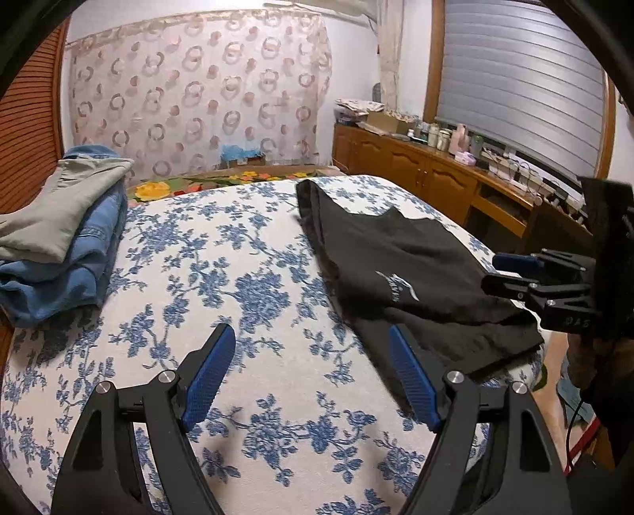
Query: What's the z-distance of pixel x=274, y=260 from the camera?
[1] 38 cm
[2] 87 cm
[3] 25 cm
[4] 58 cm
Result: [3] 25 cm
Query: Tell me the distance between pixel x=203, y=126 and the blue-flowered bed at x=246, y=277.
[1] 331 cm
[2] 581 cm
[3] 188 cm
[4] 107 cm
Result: [3] 188 cm
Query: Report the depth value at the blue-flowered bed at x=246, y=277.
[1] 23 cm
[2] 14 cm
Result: [1] 23 cm
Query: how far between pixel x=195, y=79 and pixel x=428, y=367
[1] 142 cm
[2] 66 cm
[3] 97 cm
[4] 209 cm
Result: [4] 209 cm
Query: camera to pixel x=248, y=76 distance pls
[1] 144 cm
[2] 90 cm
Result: [1] 144 cm
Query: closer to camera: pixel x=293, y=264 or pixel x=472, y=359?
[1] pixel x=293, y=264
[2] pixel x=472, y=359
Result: [2] pixel x=472, y=359
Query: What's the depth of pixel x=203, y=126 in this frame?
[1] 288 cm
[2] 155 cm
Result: [2] 155 cm
